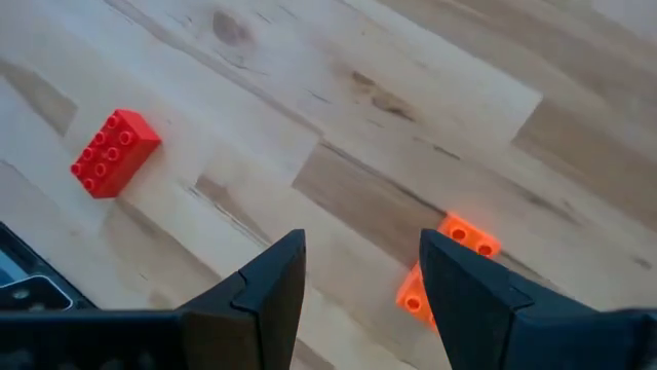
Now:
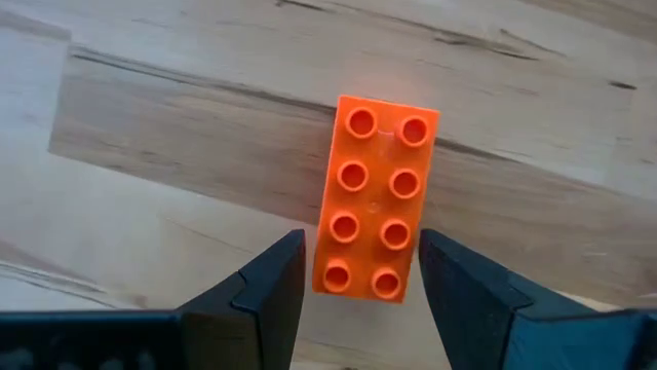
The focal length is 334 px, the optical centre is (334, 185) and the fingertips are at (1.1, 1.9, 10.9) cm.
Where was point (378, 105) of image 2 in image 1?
[469, 228]
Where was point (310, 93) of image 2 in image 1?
[434, 200]
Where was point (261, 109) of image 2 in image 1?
[405, 200]
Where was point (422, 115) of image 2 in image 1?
[492, 242]
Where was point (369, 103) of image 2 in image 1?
[464, 226]
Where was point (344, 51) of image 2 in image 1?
[462, 185]
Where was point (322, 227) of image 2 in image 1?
[416, 275]
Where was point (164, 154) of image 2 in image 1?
[347, 207]
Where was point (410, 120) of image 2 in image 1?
[484, 245]
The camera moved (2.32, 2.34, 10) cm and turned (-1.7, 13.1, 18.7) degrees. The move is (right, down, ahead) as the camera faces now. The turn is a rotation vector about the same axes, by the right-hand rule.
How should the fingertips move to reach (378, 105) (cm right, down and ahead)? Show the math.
Match in image 1: (469, 228)
Lens distortion: small
Without the rotation = (469, 228) rotated by (1.7, -13.1, -18.7) degrees = (392, 185)
Disparity in y = 185 − 105 = 80 px
Pixels from centre = 185 − 185 = 0 px
Depth = (focal length × move down − pixels from centre × move ahead) / disparity = (334 × 2.34 − 0 × 10) / 80 = (781.56 − 0) / 80 = 781.56 / 80 = 9.8 cm
Right of the camera = (x − centre x) × depth / focal length = (378 − 334) × 9.8 / 334 = 1.3 cm
Down from the camera = (y − centre y) × depth / focal length = (105 − 185) × 9.8 / 334 = -2.3 cm
Offset = (right, down, depth) − fingertips = (1.3, -2.3, 9.8) − (1.1, 1.9, 10.9) = (0.2, -4.2, -1.1) cm
Would the fingertips close on that exact spot? no
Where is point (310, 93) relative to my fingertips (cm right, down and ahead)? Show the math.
Match in image 1: (434, 200)
Lens distortion: small
Without the rotation = (434, 200) rotated by (1.7, -13.1, -18.7) degrees = (354, 170)
Disparity in y = 170 − 93 = 77 px
Pixels from centre = 170 − 185 = -15 px
Depth = (focal length × move down − pixels from centre × move ahead) / disparity = (334 × 2.34 − (-15) × 10) / 77 = (781.56 − (-150)) / 77 = 931.56 / 77 = 12.1 cm
Right of the camera = (x − centre x) × depth / focal length = (310 − 334) × 12.1 / 334 = -0.9 cm
Down from the camera = (y − centre y) × depth / focal length = (93 − 185) × 12.1 / 334 = -3.3 cm
Offset = (right, down, depth) − fingertips = (-0.9, -3.3, 12.1) − (1.1, 1.9, 10.9) = (-2.0, -5.2, 1.2) cm
Would the fingertips close on that exact spot? no
